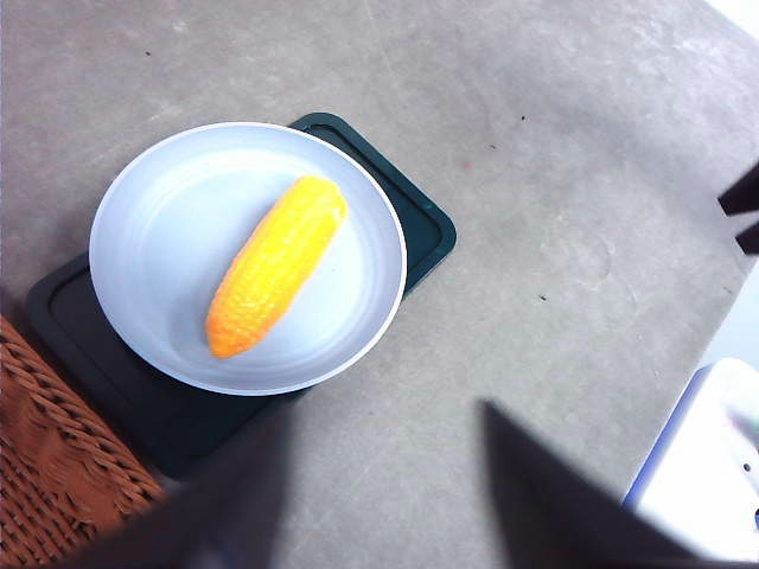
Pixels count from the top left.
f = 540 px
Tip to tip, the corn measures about 14.2 centimeters.
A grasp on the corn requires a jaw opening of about 4.4 centimeters.
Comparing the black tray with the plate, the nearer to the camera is the black tray.
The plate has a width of 19.6 centimeters.
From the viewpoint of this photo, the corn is 33.7 centimeters away.
